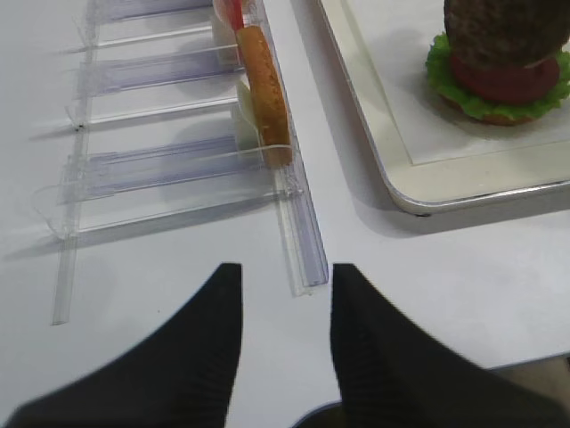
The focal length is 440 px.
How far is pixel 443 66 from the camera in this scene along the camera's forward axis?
0.357 metres

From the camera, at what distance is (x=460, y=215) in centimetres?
32.4

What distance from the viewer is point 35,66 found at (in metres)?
0.422

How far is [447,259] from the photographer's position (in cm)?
30.7

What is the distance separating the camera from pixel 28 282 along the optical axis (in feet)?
1.012

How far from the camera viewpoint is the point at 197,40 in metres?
0.435

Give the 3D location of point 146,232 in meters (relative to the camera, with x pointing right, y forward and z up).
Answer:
(-0.103, 0.324, -0.028)

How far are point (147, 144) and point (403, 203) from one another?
0.215 meters

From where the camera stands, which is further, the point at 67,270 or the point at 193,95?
the point at 193,95

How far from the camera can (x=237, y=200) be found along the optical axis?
0.337 metres

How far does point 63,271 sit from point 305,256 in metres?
0.171

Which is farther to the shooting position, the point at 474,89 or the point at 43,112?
the point at 43,112

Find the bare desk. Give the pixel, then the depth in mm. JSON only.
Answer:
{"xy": [445, 267], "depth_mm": 304}

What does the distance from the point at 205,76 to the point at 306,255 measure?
0.673ft

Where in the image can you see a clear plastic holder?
(299, 223)

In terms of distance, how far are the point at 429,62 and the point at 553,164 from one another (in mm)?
123

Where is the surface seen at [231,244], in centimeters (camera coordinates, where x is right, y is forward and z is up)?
(-4.0, 31.8, -3.7)

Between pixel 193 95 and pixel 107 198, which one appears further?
pixel 193 95

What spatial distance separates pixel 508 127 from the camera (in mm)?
349
